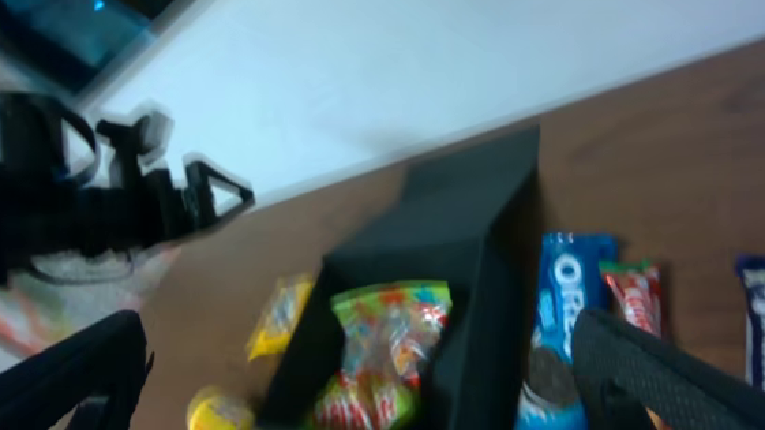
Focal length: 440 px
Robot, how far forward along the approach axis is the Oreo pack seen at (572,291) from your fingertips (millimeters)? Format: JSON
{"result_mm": 193}
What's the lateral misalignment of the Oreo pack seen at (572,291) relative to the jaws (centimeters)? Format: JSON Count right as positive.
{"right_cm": 16.2}
